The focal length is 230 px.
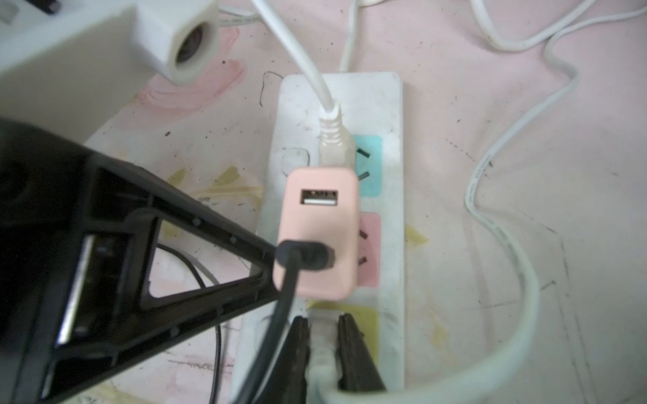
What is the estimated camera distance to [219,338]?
0.136 meters

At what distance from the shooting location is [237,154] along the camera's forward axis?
6.70 inches

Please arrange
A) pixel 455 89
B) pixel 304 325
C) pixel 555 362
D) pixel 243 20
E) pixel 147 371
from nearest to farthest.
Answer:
pixel 304 325, pixel 555 362, pixel 147 371, pixel 455 89, pixel 243 20

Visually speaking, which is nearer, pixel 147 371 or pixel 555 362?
pixel 555 362

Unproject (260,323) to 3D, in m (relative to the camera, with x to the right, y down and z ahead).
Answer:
(-0.033, 0.063, 0.125)

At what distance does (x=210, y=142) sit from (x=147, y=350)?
0.442 feet

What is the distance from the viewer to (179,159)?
17.6 centimetres

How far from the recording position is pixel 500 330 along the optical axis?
0.120 meters

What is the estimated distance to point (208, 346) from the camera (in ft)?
0.448

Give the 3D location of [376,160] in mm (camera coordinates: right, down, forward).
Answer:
(34, -22, 136)

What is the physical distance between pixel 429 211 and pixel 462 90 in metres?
0.089

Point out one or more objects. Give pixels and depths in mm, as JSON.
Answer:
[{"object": "power strip", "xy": [392, 244], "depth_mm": 124}]

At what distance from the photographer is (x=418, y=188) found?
0.479 feet

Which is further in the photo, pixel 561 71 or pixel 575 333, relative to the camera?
pixel 561 71

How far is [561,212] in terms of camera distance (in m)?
0.132

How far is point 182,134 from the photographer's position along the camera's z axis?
182mm

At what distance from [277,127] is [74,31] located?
95mm

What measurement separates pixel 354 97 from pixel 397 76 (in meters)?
0.032
